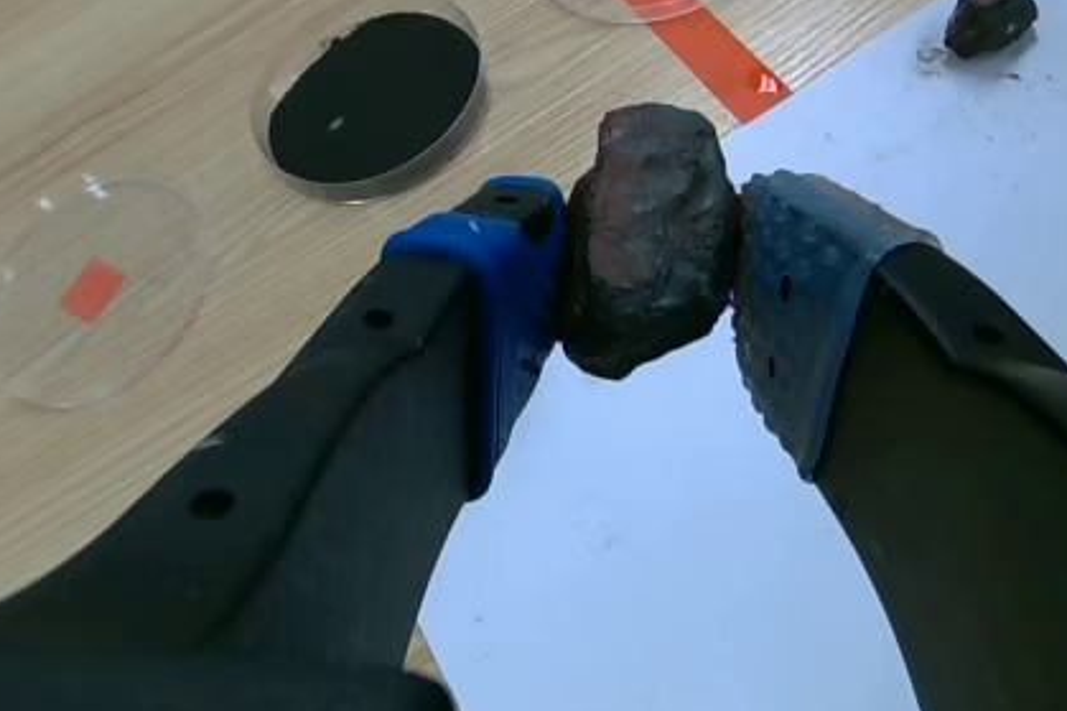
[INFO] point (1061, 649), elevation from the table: 17.5 cm
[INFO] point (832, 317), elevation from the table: 16.1 cm
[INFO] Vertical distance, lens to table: 27.1 cm
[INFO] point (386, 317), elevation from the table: 18.1 cm
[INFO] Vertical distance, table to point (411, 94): 0.0 cm
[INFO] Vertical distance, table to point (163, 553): 20.6 cm
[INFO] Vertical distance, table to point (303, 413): 19.5 cm
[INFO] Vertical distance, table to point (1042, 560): 17.6 cm
